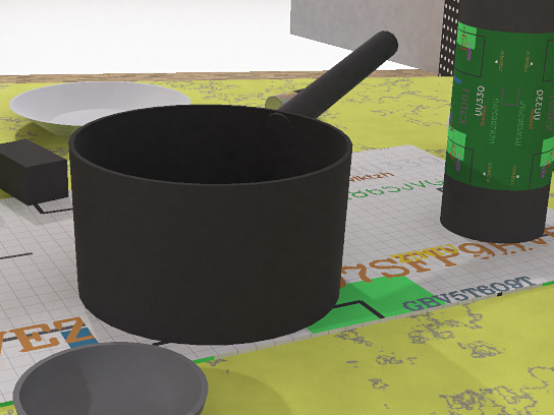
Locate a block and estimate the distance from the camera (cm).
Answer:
(28,172), 73.9 cm

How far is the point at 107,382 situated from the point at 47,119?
0.517m

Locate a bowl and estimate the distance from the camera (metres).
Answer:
[110,400], 0.493 metres

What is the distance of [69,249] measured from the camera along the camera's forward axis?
672 mm

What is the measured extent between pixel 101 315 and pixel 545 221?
13.36 inches

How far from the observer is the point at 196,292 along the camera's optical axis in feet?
1.773

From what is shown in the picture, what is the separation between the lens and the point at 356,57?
29.28 inches

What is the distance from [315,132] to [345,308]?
12.0 centimetres

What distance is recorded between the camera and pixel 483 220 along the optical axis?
2.319 feet

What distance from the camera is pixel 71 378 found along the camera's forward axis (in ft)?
1.618

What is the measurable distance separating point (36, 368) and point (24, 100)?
545 mm

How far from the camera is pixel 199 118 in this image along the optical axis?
2.215ft

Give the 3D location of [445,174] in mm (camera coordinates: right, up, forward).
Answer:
(123, 24, 731)

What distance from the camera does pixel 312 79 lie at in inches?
46.69

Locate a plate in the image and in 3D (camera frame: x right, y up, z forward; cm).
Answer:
(89, 103), at (-19.4, 10.8, 101.8)

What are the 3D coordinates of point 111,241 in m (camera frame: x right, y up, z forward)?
(-0.092, -0.019, 0.548)

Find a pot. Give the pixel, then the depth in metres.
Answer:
(217,233), 0.528 metres

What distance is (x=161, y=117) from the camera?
66.6 cm
